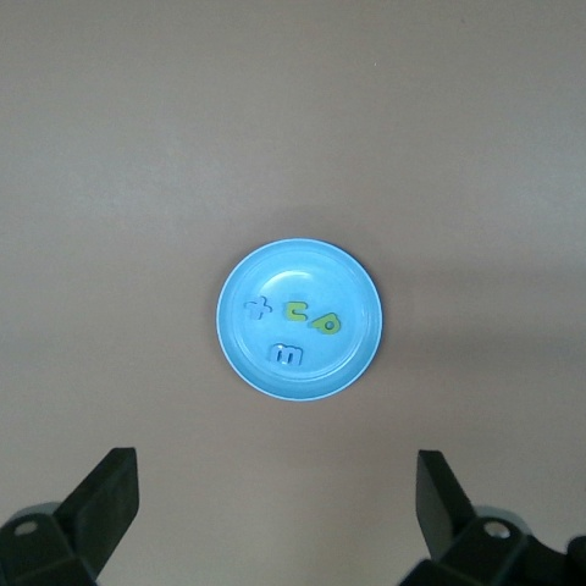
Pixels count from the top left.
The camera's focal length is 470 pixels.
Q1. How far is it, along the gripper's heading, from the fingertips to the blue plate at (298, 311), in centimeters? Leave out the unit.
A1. 43

